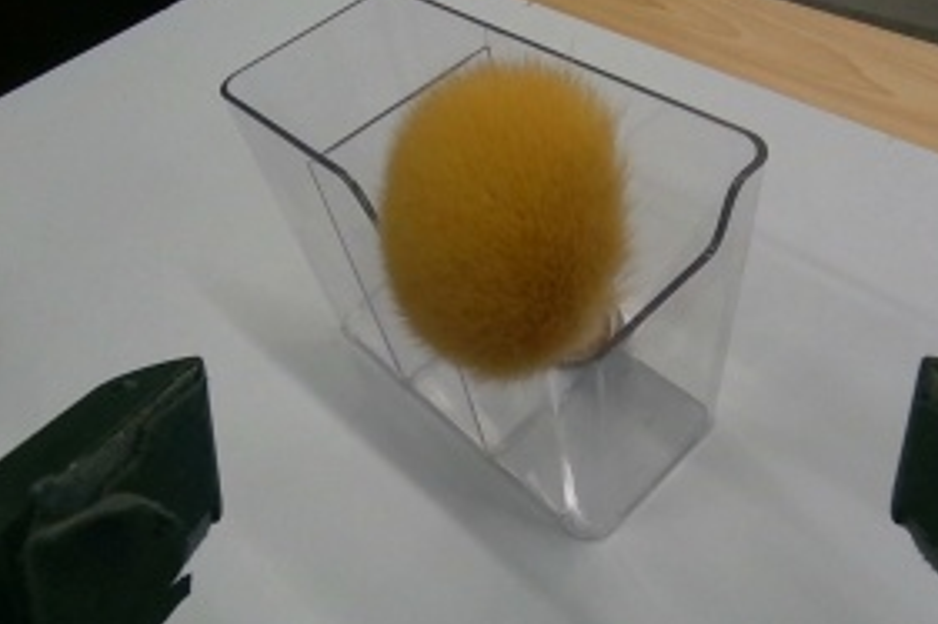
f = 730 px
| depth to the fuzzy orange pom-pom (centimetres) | 7.1 |
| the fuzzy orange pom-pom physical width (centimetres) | 2.5 |
